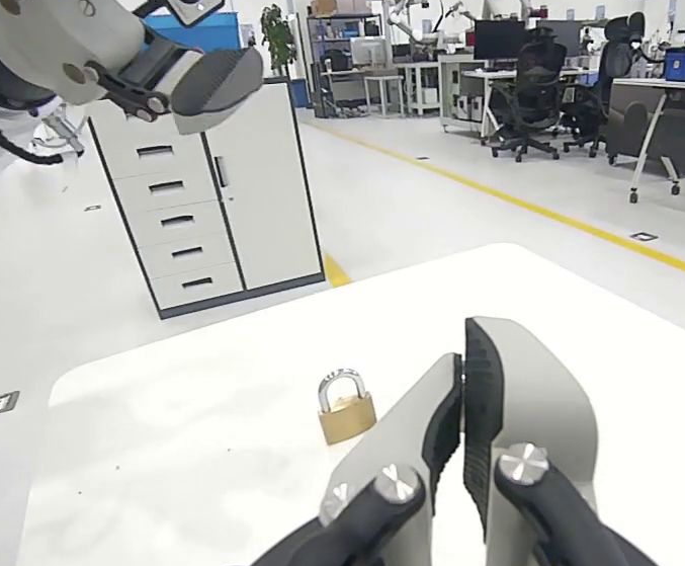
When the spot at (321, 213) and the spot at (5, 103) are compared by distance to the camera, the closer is the spot at (5, 103).
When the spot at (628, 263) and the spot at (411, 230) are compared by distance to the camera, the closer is the spot at (628, 263).
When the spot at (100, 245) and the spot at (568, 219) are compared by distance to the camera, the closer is the spot at (568, 219).
